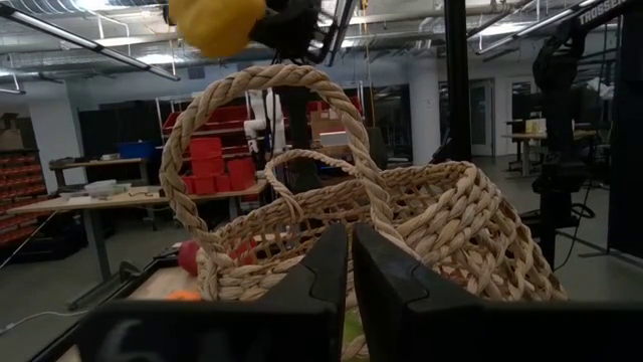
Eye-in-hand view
From where this photo was taken, how far away is the surface at (35, 237)? Measure in m.
=> 3.33 metres
How much farther from the viewer is the surface at (519, 70) than the surface at (125, 155)? Measure in m.
=> 0.85 metres
The surface at (233, 164) or the surface at (193, 83): which one is farther away from the camera?
=> The surface at (193, 83)
distance camera the surface at (66, 82)
Measure in m.
=> 4.52 metres
What depth does the camera see the surface at (72, 85) at? Measure in m.
=> 4.53 metres
